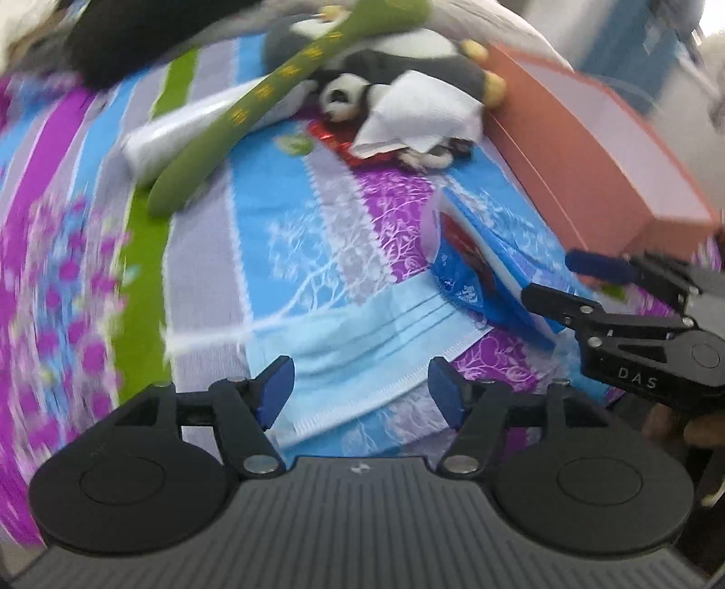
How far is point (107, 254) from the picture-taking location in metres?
0.23

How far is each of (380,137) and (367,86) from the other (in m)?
0.07

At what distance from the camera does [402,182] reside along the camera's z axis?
333 millimetres

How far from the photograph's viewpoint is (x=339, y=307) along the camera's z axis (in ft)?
0.82

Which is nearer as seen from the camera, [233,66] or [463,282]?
[463,282]

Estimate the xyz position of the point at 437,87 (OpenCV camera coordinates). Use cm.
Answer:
(8.5, -22.2, 33.1)

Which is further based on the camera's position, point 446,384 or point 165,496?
point 446,384

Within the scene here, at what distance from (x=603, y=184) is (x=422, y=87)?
0.707 feet

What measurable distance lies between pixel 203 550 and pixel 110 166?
1.219 ft

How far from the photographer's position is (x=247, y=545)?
38mm

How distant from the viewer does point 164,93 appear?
1.155 feet

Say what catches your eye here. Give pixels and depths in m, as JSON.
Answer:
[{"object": "light-blue face mask", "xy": [363, 345], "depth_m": 0.236}, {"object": "pack", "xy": [480, 272], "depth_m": 0.238}, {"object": "striped bedspread", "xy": [281, 236], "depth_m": 0.275}]

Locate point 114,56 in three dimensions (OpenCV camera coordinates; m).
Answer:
(-0.386, -0.357, 0.329)

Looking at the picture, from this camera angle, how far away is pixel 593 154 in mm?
262

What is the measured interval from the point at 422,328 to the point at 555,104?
11.48 inches

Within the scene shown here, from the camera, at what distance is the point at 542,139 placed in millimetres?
328

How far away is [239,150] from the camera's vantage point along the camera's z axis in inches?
12.64

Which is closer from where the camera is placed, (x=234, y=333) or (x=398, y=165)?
(x=234, y=333)
